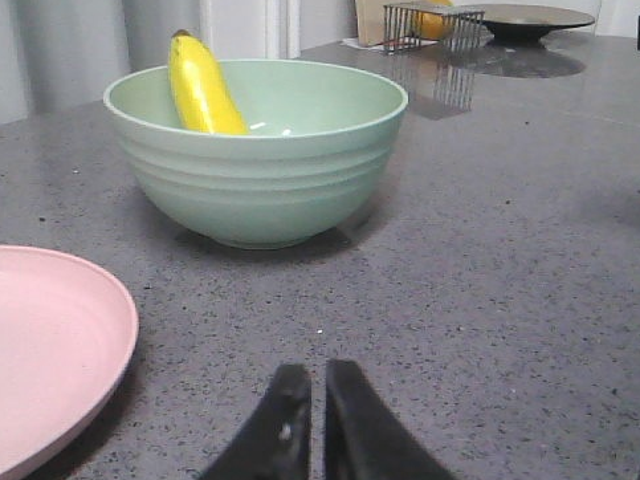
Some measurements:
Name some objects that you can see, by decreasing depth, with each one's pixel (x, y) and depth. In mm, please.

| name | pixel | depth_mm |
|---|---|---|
| metal wire basket | [461, 29] | 1182 |
| yellow banana | [203, 101] | 456 |
| green bowl | [318, 145] | 357 |

